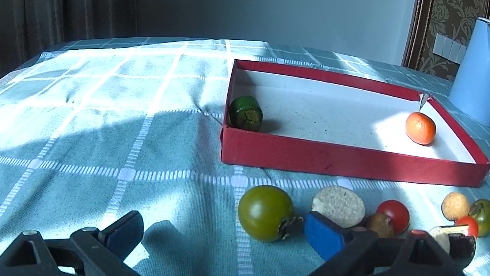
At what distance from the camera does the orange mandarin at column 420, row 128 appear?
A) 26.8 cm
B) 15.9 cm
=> A)
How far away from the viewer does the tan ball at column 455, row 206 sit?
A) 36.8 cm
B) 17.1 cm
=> B)
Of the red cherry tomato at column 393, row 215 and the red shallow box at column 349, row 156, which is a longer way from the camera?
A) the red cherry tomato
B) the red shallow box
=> B)
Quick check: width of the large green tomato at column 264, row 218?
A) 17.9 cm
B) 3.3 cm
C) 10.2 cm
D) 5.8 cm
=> B)
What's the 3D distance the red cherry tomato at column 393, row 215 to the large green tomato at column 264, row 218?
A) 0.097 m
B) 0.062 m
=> A)
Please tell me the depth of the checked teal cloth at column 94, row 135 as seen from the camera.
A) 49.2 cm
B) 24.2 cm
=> B)
